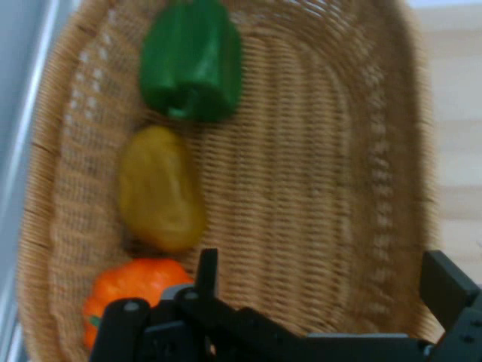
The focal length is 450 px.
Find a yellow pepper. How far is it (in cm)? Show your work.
Location: (160, 188)
Edge pixels: (144, 128), (171, 254)
Apparent size = sqrt((171 - 144)**2 + (254 - 128)**2) = 129 px
Physical size ~ 9.4 cm
Depth = focal length * physical size / apparent size = 450 * 9.4 / 129 = 32.8 cm
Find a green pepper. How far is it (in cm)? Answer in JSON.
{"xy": [193, 64], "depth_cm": 31.4}
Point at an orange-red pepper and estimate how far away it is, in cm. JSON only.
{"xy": [132, 291], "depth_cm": 30.9}
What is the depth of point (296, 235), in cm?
33.9
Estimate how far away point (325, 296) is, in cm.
32.4
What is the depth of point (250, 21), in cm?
37.8
